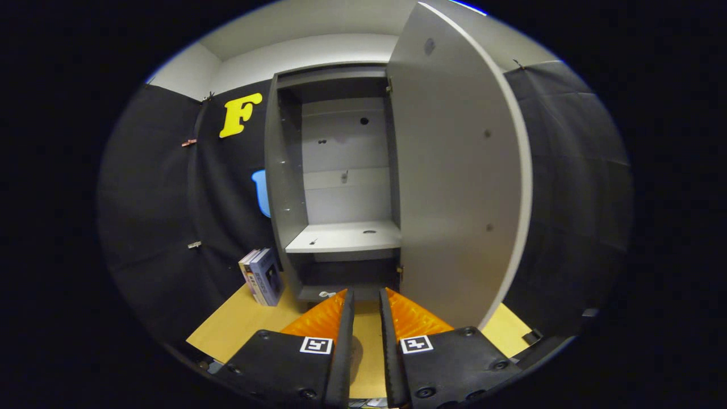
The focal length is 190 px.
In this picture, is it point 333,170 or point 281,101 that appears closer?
point 281,101

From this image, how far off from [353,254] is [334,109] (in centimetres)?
70.5

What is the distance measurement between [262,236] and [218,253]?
0.336 metres

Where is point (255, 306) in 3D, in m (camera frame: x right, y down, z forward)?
(-0.458, 0.443, 0.564)

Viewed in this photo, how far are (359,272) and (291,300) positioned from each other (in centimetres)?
32.4

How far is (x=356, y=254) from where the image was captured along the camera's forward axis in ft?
2.506

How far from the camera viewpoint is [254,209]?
843 mm

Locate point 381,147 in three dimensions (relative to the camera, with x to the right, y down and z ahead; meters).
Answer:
(0.053, -0.289, 0.693)

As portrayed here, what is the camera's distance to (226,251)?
81.6cm

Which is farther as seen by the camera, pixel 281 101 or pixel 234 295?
pixel 234 295

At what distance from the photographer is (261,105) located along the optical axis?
2.409 feet

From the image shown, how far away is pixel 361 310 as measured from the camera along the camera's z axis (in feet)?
1.902

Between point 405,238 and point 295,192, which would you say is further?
point 295,192

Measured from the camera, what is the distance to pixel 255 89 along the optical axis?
69.8cm

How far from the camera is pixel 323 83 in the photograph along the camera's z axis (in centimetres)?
42.9

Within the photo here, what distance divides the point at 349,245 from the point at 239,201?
735mm

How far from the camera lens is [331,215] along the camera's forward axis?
73.9 cm
